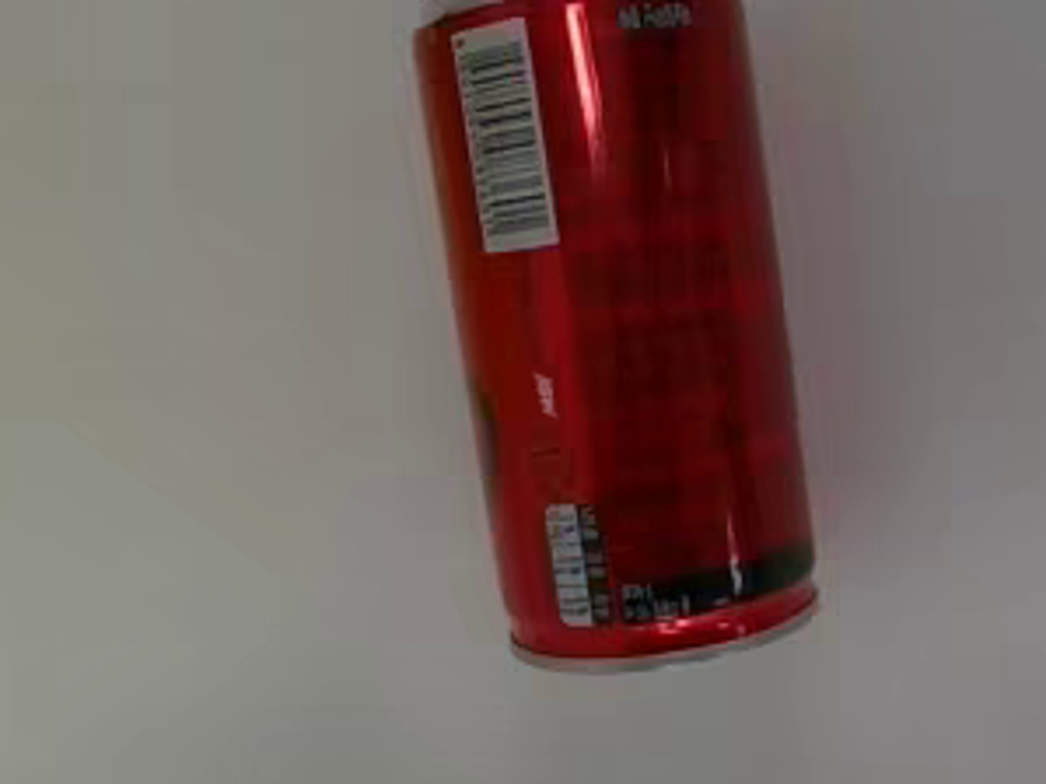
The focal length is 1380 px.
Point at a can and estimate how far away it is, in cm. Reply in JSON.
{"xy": [617, 316], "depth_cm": 20.0}
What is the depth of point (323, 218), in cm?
26.6
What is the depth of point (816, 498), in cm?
24.7
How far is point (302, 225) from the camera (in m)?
0.27
